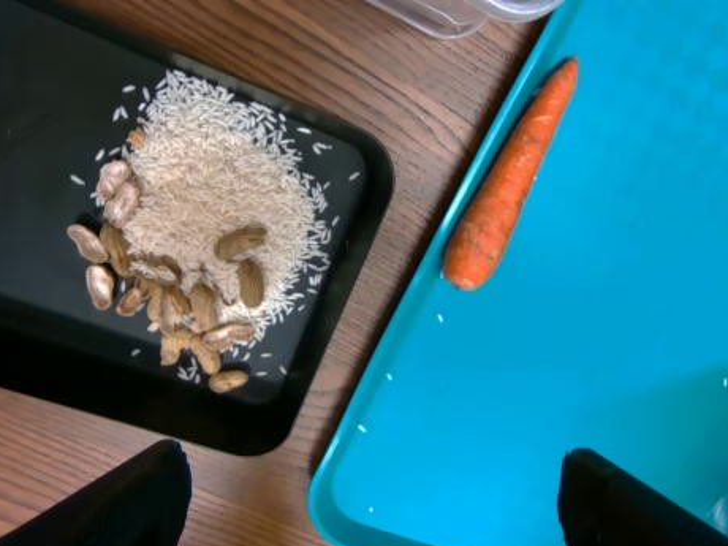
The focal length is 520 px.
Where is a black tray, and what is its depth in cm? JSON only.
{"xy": [0, 73], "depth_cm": 24.5}
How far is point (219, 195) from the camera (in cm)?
26.8
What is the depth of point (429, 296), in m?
0.302
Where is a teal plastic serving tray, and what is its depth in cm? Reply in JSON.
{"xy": [662, 341], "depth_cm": 32.5}
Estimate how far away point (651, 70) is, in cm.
27.1
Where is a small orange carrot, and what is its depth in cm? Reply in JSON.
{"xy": [481, 235], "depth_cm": 26.8}
